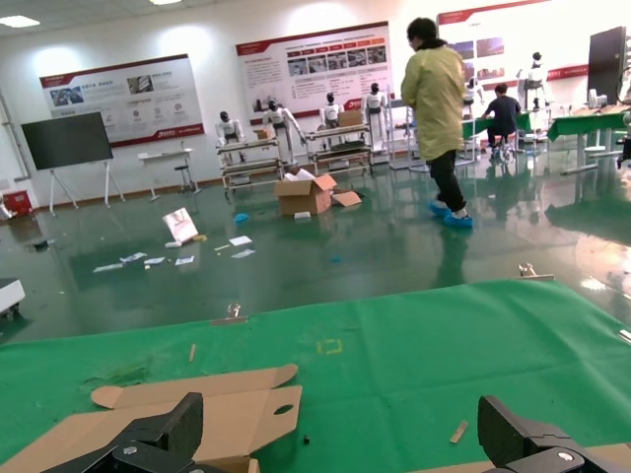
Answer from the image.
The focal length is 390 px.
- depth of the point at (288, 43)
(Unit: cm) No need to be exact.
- Around 554 centimeters
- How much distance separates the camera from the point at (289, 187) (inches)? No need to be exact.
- Around 171 inches
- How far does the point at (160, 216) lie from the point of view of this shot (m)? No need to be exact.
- Around 5.12 meters
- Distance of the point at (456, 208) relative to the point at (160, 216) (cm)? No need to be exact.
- Around 375 centimeters
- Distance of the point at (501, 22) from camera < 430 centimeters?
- No
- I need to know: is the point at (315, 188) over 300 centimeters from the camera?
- Yes
